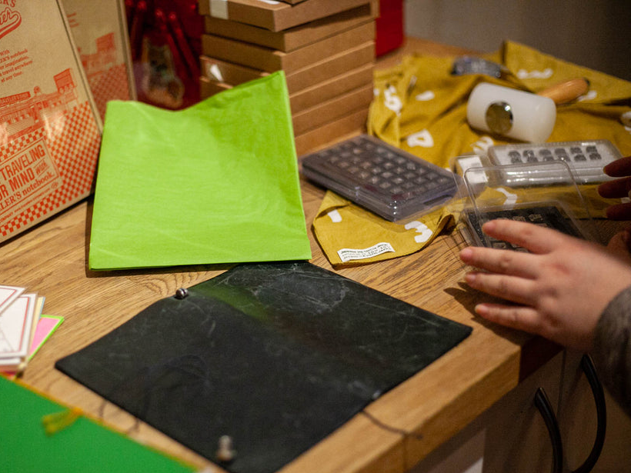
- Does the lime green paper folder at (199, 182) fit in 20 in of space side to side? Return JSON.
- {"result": true}
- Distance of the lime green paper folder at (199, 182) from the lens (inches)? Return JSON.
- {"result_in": 38.8}
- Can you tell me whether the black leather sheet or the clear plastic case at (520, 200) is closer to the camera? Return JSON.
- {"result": "black leather sheet"}
